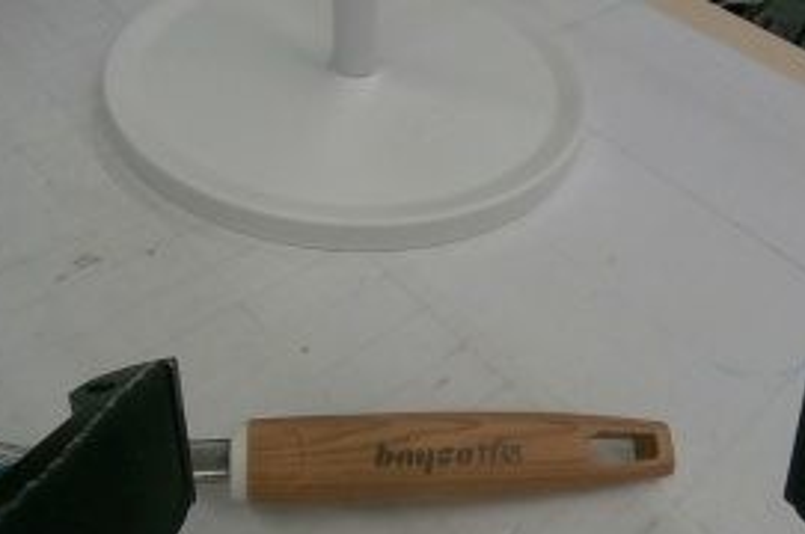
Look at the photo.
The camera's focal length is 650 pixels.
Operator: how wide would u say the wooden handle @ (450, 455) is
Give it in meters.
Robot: Maybe 0.022 m.
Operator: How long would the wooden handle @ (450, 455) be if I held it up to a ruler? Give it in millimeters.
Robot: Roughly 119 mm at its longest.
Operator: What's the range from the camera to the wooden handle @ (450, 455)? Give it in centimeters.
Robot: 16.4 cm from the camera.
